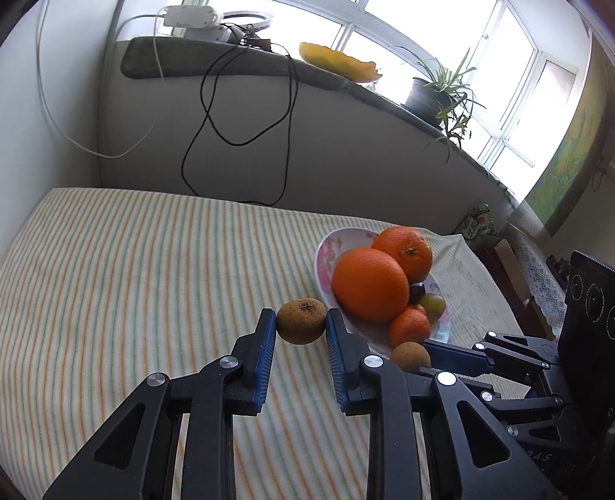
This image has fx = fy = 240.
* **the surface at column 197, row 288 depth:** 19.2 cm
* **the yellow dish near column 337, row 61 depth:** 38.2 cm
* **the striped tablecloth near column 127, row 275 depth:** 16.9 cm
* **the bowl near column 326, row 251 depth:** 24.9 cm
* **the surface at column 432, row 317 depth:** 23.2 cm
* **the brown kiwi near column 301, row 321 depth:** 11.3 cm
